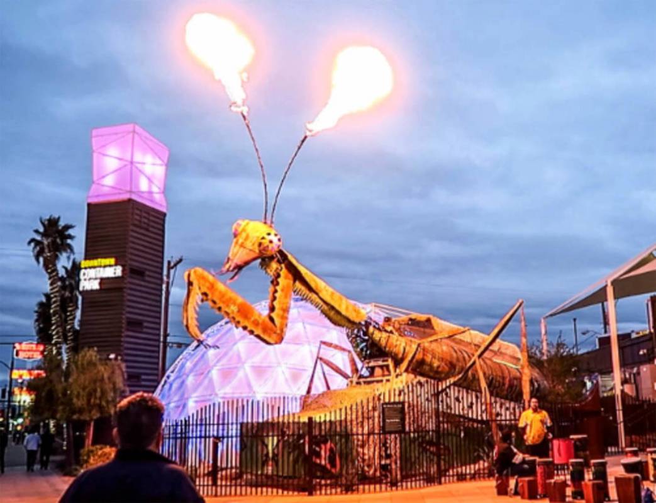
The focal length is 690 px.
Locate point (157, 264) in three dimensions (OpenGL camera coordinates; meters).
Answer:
(-11.24, -0.83, -45.41)

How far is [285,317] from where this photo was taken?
38.4 feet

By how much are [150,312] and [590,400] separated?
3303cm

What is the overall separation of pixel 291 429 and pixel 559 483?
5.91 metres

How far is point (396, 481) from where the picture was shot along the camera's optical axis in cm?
1444

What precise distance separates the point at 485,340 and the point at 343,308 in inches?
163

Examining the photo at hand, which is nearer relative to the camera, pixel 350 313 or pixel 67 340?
pixel 350 313

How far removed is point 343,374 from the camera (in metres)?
18.1

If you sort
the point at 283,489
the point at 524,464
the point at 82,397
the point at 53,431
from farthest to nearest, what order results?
the point at 53,431 → the point at 82,397 → the point at 283,489 → the point at 524,464

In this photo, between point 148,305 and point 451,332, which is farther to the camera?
point 148,305

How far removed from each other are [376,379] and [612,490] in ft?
17.7

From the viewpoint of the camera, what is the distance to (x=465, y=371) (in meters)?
15.0

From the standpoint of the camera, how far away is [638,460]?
10023 mm

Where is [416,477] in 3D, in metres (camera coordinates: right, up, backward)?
(1.90, -4.84, -14.76)

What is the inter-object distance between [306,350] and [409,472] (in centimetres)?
1246

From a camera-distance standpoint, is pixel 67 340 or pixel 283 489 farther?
pixel 67 340

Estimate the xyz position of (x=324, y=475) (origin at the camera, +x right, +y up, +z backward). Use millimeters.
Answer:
(-68, -4827, -14836)

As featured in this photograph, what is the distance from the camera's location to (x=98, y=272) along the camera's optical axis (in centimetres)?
4256

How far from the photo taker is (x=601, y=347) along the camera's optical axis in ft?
156

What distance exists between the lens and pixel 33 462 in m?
24.1

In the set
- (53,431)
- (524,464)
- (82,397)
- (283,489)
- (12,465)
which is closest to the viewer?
(524,464)

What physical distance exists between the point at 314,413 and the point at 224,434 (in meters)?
4.39

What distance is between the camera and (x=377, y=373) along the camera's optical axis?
16031 mm
